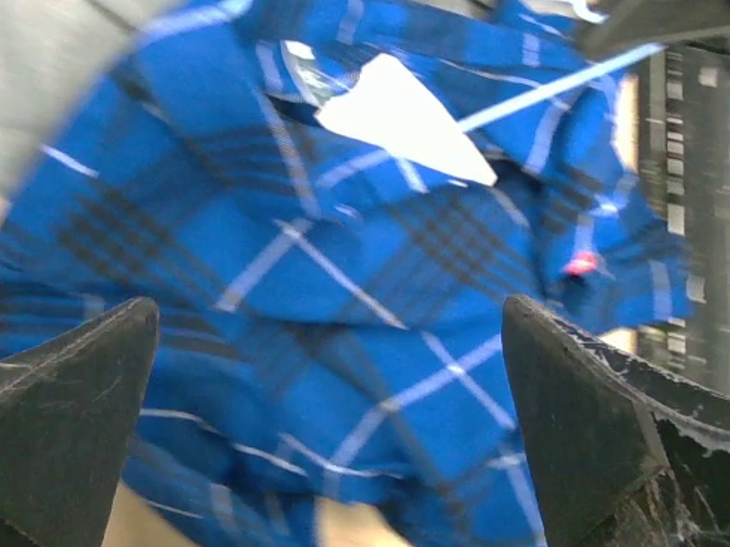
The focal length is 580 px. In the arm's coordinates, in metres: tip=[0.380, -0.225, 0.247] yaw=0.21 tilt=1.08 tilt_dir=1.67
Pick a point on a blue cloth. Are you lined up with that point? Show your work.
Blue cloth: pixel (329, 295)
Going straight down, the gripper lands at: (280, 332)
Gap right in the picture ≈ 0.022 m
Gap up in the picture ≈ 0.018 m
Picture right, in the arm's axes = (cos(yaw), sin(yaw)) = (cos(0.21), sin(0.21)) = (0.978, 0.208)
Picture up, in the arm's axes = (-sin(yaw), cos(yaw)) = (-0.208, 0.978)
Move = gap right * picture right + gap up * picture up = 0.022 * (0.978, 0.208) + 0.018 * (-0.208, 0.978) = (0.018, 0.022) m
Goal = tip + move = (0.380, -0.225) + (0.018, 0.022) = (0.398, -0.203) m
Distance to move = sqrt(0.018^2 + 0.022^2) = 0.028 m
Lined up (within 0.02 m)? 0.028 >= 0.02, so no
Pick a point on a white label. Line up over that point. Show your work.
White label: pixel (388, 112)
Going straight down, the gripper lands at: (280, 332)
Gap right in the picture ≈ 0.049 m
Gap up in the picture ≈ 0.111 m
Picture right, in the arm's axes = (cos(yaw), sin(yaw)) = (cos(0.21), sin(0.21)) = (0.978, 0.208)
Picture up, in the arm's axes = (-sin(yaw), cos(yaw)) = (-0.208, 0.978)
Move = gap right * picture right + gap up * picture up = 0.049 * (0.978, 0.208) + 0.111 * (-0.208, 0.978) = (0.025, 0.119) m
Goal = tip + move = (0.380, -0.225) + (0.025, 0.119) = (0.405, -0.106) m
Distance to move = sqrt(0.025^2 + 0.119^2) = 0.122 m
Lined up before the move (within 0.02 m)? 0.122 >= 0.02, so no
